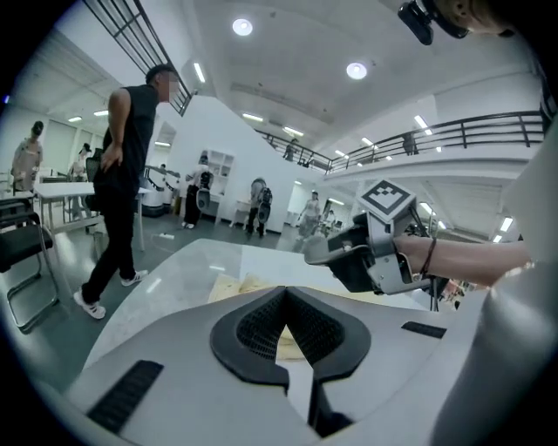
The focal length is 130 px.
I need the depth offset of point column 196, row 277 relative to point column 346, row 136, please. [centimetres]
-483 cm

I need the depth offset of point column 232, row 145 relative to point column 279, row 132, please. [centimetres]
-398 cm

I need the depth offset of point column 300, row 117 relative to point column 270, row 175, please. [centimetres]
225 cm

